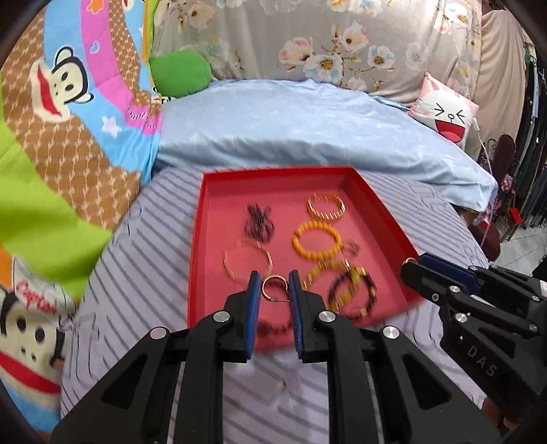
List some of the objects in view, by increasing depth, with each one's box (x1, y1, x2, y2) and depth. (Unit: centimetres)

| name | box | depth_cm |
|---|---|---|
| dark bead bracelet | [257, 320, 292, 337] | 18.6 |
| gold bracelet | [302, 260, 350, 290] | 24.0 |
| gold bracelet | [292, 221, 343, 261] | 25.4 |
| gold bracelet | [223, 238, 273, 283] | 26.5 |
| red tray | [188, 167, 421, 350] | 30.1 |
| gold bracelet | [307, 193, 345, 221] | 30.1 |
| light blue blanket | [156, 80, 497, 211] | 48.6 |
| green pillow | [149, 49, 212, 98] | 71.8 |

